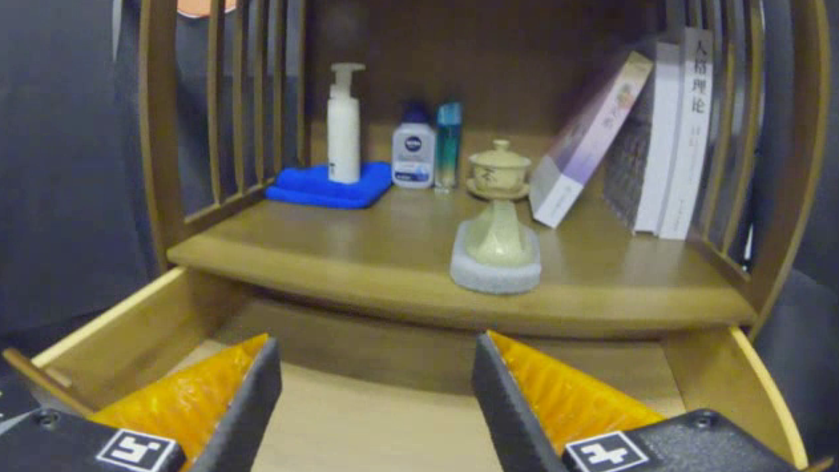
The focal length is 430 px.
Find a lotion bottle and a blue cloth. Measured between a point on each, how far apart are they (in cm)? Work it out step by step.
Lotion bottle: pixel (343, 105), depth: about 57.9 cm
Blue cloth: pixel (301, 185), depth: about 54.6 cm
Gap across the image: about 13.4 cm
Depth gap = 57.9 - 54.6 = 3.3 cm
Distance = sqrt(gap across the image^2 + depth gap^2) = sqrt(13.4^2 + 3.3^2) = 13.8 cm
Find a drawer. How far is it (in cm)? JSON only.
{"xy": [378, 468], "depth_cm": 24.8}
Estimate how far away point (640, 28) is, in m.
0.507
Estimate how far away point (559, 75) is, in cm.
56.4
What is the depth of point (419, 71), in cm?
61.6
